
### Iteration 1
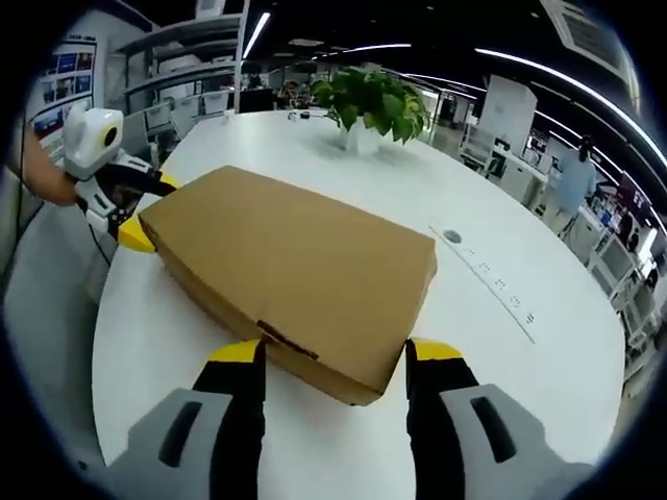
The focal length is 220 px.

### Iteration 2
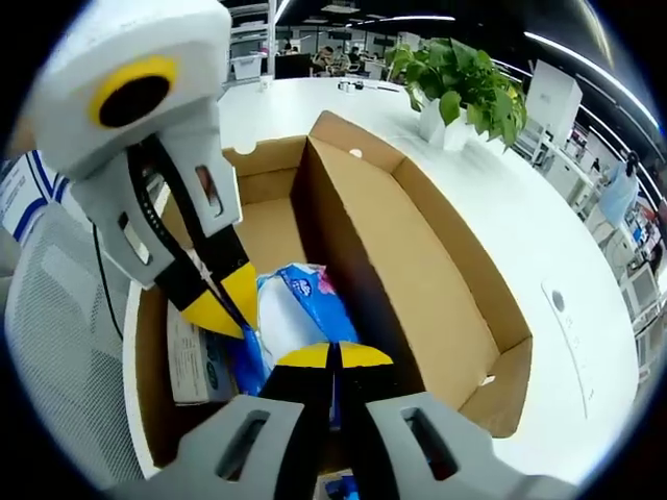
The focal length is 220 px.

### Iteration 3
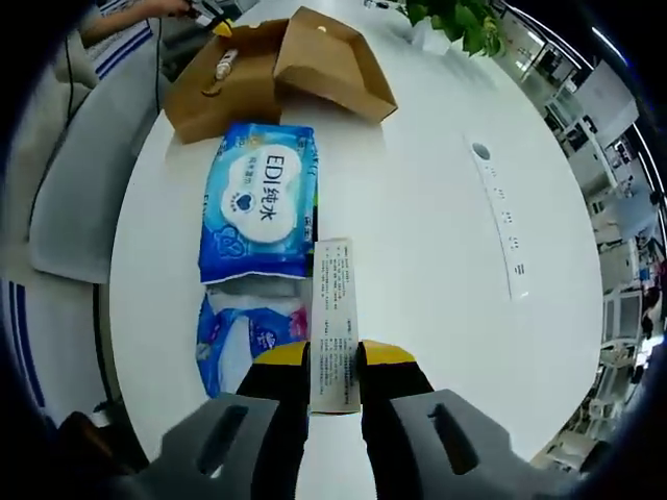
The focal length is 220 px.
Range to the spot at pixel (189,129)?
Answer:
22.5 cm
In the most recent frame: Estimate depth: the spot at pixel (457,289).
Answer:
22.7 cm
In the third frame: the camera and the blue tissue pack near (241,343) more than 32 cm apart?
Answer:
no
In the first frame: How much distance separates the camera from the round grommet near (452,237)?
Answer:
36.8 cm
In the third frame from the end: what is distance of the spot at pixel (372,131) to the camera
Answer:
61.7 cm
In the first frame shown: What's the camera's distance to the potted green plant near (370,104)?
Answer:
52.2 cm
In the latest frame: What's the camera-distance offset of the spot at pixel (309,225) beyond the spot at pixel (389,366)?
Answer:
11.3 cm
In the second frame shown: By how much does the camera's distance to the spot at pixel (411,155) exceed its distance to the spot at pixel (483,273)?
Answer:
22.7 cm
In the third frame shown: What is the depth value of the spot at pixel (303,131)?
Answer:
22.3 cm
